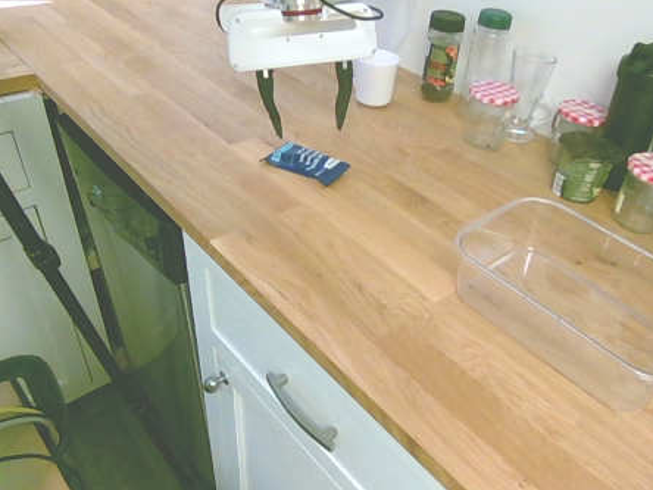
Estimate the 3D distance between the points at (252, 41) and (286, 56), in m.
0.046
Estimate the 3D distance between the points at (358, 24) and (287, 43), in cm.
9.7
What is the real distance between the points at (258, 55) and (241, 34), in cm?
3.1
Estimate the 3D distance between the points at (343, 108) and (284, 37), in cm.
12.6
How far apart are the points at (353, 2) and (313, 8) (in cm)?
5.2
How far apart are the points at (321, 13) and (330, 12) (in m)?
0.012
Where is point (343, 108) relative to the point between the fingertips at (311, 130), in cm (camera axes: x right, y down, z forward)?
4.7, -2.9, -1.3
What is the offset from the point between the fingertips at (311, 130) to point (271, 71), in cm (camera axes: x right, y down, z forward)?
-4.6, -6.5, -6.3
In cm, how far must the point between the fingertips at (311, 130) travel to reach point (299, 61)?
10.3
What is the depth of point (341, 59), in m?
0.783
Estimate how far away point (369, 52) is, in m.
0.776
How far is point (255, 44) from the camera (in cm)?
73.1
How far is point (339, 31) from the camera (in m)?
0.753
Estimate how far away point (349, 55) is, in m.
0.771
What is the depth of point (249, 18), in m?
0.715
